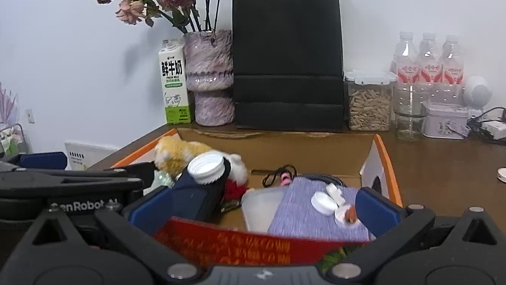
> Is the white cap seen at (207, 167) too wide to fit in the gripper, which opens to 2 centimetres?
yep
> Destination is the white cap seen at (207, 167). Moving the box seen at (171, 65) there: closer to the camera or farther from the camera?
closer
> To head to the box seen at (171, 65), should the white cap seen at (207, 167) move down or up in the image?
up
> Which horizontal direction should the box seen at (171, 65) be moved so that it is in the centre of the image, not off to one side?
right
